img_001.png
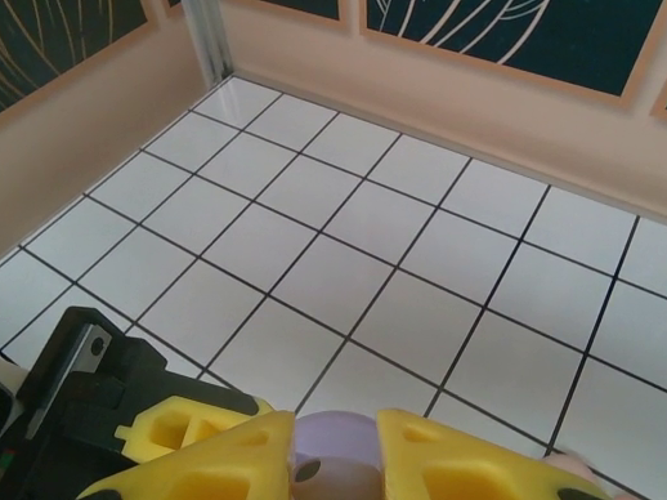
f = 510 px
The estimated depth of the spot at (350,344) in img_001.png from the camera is 496 mm.
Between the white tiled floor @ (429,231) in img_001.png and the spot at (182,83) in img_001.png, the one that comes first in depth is the white tiled floor @ (429,231) in img_001.png.
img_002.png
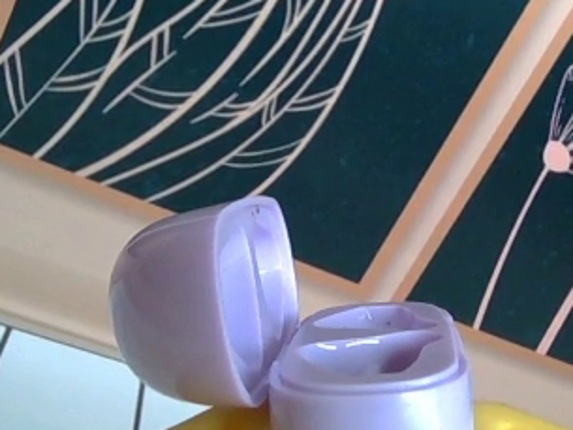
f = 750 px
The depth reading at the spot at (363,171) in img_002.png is 558 mm.
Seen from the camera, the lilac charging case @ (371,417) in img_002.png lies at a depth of 65 mm.
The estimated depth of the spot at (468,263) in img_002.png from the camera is 603 mm.
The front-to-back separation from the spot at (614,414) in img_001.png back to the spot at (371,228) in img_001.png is 148 mm.
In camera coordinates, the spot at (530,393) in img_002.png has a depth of 671 mm.
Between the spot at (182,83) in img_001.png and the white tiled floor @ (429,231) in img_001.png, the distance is 485 mm.
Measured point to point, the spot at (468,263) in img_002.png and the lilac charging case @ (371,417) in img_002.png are 557 mm apart.
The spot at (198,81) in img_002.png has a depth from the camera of 519 mm.
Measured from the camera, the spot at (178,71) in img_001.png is 791 mm away.
